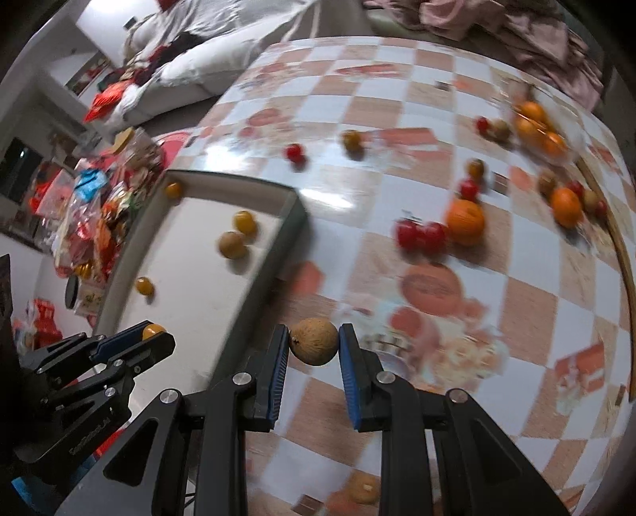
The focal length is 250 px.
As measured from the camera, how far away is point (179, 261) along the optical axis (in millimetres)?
246

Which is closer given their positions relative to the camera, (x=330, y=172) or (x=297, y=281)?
(x=297, y=281)

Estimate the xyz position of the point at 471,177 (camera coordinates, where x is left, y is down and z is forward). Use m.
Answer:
(-0.149, -0.088, 0.182)

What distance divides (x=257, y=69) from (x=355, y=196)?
0.392 metres

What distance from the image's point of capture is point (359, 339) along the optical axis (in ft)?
0.590

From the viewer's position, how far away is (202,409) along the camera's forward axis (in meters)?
0.063

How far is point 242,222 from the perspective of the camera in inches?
8.50

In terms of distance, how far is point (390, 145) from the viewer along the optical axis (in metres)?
0.221

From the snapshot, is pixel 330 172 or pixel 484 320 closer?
pixel 484 320

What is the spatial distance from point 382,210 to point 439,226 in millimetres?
54

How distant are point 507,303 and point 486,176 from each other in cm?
12.5

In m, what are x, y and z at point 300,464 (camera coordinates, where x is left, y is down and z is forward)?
(0.010, 0.164, 0.159)

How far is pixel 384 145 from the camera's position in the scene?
22.3cm

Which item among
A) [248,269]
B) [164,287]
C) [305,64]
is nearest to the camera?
[248,269]

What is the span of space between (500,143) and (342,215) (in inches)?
8.32

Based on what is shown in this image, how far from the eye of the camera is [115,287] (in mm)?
245

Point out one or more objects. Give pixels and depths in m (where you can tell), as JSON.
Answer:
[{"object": "checked cloth", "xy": [524, 310]}, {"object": "tray", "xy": [190, 286], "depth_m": 0.231}, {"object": "brown longan", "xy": [313, 346], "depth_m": 0.108}]

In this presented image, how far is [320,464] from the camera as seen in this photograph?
0.512 feet
